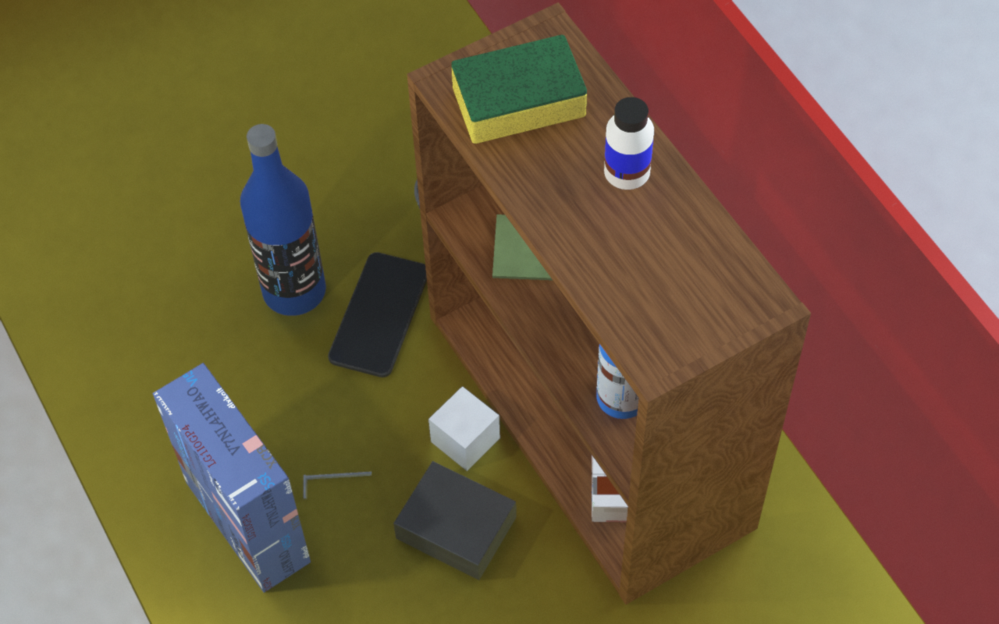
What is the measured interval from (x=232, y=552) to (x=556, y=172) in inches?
23.66

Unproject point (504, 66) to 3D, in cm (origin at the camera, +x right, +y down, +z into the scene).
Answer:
(0.5, -23.0, 169.1)

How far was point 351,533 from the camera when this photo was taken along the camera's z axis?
1982mm

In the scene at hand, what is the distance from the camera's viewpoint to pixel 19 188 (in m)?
2.233

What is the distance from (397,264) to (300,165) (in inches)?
7.80

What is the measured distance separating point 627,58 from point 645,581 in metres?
0.931

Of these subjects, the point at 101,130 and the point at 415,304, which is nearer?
the point at 415,304

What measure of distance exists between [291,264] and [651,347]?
0.597m

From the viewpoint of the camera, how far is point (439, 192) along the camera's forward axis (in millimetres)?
1903

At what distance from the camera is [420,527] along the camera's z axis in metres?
1.939

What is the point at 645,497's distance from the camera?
1.717 metres

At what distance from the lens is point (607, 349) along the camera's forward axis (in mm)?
1580

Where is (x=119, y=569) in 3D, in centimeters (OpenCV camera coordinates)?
(-58.5, 39.5, 277.6)

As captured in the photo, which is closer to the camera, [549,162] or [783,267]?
[549,162]

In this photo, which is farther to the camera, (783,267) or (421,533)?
(783,267)

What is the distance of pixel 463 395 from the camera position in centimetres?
200.7

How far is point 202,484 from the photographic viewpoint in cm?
189.6
